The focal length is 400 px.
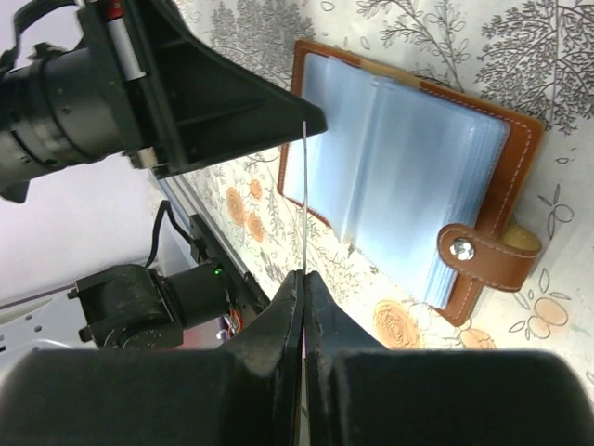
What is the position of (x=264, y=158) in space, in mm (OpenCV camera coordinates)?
(-26, -52, 324)

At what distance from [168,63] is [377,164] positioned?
0.118 meters

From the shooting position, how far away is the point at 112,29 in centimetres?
19.6

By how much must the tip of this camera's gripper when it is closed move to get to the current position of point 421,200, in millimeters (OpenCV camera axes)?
(54, -30, 35)

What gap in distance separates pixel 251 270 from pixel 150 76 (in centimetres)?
24.5

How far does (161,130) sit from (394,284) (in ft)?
0.499

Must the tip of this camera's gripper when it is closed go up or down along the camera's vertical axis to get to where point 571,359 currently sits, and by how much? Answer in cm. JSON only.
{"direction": "down", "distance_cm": 3.4}

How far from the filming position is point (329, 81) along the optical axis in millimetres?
218

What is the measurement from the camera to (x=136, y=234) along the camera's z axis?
73.9 centimetres

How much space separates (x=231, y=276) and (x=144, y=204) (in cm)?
35.3

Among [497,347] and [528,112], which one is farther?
[497,347]

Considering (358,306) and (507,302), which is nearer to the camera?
(507,302)

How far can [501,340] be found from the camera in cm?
18.1

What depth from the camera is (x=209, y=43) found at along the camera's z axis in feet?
1.162

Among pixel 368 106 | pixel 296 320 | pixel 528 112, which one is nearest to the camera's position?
pixel 296 320

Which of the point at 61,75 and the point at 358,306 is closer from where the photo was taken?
the point at 61,75

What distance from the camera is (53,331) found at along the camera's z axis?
35.9 cm

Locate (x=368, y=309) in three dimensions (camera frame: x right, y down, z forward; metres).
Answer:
(0.047, 0.057, 0.261)

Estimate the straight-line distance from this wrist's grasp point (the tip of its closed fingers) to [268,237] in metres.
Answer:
0.208

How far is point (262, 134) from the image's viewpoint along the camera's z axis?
0.717 feet

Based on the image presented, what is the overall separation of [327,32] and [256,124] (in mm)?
67

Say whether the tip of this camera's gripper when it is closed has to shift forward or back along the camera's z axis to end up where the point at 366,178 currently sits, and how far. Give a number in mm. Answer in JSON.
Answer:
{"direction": "forward", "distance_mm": 63}

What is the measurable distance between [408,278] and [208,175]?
0.298 meters

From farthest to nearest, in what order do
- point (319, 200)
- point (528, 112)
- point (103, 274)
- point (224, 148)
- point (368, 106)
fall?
point (103, 274), point (319, 200), point (224, 148), point (368, 106), point (528, 112)

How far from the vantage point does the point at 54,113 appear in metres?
0.206

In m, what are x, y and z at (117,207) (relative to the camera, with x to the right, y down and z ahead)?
(-0.303, -0.026, 0.683)

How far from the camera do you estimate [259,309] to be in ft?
1.328
